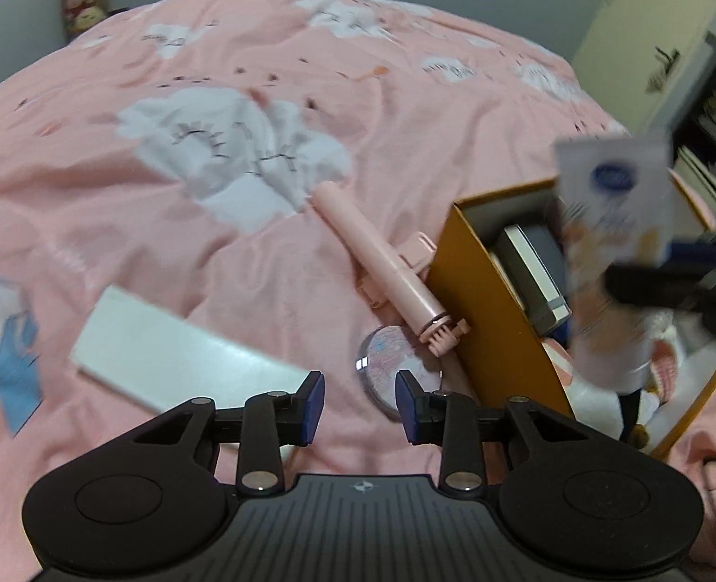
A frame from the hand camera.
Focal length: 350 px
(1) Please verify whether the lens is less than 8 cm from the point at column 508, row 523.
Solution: yep
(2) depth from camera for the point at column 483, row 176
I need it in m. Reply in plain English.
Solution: The distance from the camera to the point at column 483, row 176 is 0.33 m.
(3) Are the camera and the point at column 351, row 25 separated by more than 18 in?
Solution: yep
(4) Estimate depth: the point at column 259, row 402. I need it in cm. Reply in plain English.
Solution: The distance from the camera to the point at column 259, row 402 is 10 cm.
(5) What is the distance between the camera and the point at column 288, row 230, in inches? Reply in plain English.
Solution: The camera sees the point at column 288, row 230 at a depth of 11 in.
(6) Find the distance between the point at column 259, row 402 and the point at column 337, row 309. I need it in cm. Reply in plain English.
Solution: The straight-line distance between the point at column 259, row 402 and the point at column 337, row 309 is 15 cm.
